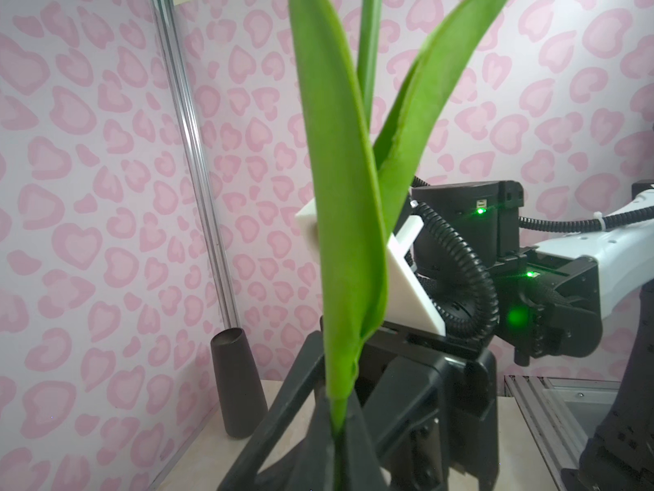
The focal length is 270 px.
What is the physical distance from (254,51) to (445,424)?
0.764 m

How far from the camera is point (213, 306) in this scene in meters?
0.774

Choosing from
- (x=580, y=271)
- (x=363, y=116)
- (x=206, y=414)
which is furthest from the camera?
(x=206, y=414)

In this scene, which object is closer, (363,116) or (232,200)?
(363,116)

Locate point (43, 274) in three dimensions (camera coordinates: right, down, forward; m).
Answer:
(-0.437, 0.042, 0.437)

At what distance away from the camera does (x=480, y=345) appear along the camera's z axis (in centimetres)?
12.4

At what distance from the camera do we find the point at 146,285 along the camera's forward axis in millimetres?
593

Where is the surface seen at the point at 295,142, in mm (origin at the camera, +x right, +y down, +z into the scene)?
(-77, -236, 677)

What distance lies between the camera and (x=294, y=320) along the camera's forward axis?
0.795 metres

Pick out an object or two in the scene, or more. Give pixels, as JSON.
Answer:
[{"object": "cream tulip", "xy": [348, 212]}]

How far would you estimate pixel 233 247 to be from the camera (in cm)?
78.8

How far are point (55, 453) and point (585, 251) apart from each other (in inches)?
28.32

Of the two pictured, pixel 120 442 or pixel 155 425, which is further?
pixel 155 425

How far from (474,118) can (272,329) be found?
0.719m

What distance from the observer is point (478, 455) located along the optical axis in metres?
0.119

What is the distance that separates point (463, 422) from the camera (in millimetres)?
121

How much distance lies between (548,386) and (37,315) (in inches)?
38.42

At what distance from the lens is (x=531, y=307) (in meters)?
0.181
